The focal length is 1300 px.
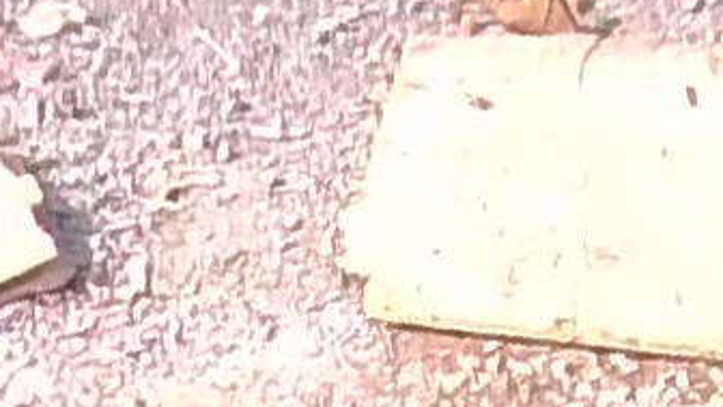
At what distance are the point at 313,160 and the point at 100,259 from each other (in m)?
0.21

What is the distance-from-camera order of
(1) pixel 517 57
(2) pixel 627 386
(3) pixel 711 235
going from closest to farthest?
1. (2) pixel 627 386
2. (3) pixel 711 235
3. (1) pixel 517 57

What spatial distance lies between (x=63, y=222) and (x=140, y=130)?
5.68 inches

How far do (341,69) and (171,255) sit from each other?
1.027 ft

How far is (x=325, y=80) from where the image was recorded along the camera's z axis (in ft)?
3.82

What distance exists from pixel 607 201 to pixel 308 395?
0.31 m

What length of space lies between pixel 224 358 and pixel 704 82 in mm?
529

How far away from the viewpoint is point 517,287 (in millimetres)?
883

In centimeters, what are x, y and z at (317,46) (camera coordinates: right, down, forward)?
(-4.1, -14.6, 120.8)

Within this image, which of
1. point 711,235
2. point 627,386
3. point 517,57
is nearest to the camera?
point 627,386

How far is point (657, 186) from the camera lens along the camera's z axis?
99.3 cm

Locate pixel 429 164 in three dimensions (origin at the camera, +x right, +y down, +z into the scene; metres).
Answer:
(0.052, -0.030, 0.991)

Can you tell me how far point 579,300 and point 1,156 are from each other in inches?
17.52

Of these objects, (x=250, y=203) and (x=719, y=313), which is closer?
(x=719, y=313)

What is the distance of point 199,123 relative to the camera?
1074mm

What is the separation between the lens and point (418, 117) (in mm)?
1055

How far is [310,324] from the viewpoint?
0.86 m

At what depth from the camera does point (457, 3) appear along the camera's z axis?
1.31m

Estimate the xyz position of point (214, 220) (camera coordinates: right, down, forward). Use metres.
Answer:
(-0.110, 0.013, 0.975)

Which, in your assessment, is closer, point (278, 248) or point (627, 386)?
point (627, 386)

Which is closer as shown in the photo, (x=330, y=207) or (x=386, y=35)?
(x=330, y=207)

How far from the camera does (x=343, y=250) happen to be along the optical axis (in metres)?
0.93

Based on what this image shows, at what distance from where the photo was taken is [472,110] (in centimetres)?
107.3
